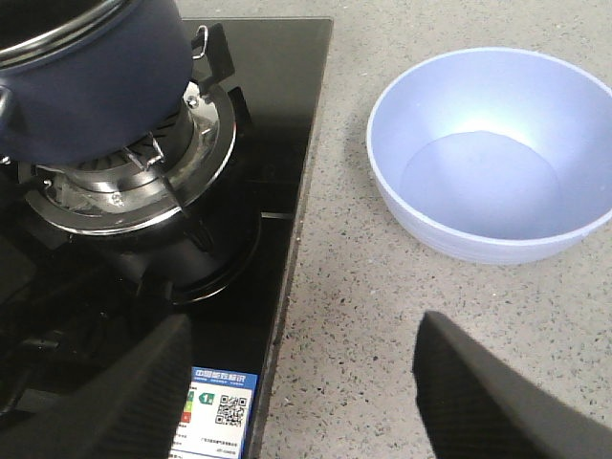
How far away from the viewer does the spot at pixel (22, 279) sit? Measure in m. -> 0.336
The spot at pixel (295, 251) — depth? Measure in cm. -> 32.9
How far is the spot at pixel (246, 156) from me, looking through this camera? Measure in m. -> 0.375
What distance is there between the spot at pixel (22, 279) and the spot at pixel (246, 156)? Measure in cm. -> 18.4
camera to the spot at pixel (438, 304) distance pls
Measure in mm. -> 296
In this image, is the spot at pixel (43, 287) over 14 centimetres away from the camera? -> Yep
